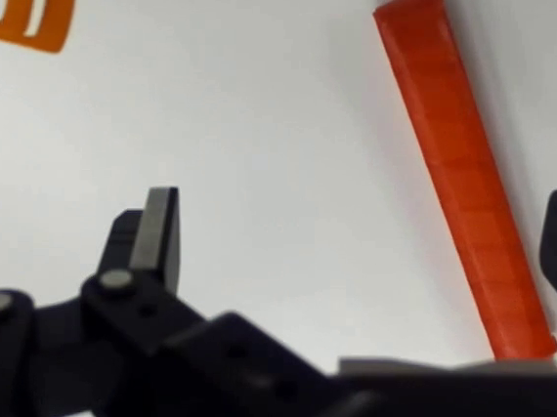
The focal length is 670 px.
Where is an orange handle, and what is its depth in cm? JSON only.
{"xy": [412, 21], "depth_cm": 20.5}
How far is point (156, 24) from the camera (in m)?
0.235
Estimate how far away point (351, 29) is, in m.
0.222
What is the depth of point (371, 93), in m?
0.226
